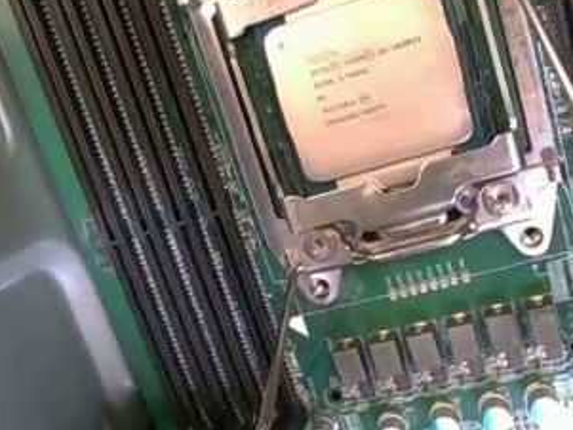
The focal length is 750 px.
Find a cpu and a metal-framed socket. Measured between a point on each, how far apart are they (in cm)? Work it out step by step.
Cpu: at (366, 75), depth ≈ 17.6 cm
Metal-framed socket: at (414, 212), depth ≈ 18.5 cm
Offset across the image ≈ 3.3 cm
Depth offset = 18.5 - 17.6 = 0.9 cm
Straight-line distance = sqrt(offset across the image^2 + depth offset^2) = sqrt(3.3^2 + 0.9^2) = 3.4 cm
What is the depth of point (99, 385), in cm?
21.7
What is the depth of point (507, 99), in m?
0.17
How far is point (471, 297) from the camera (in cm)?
19.7
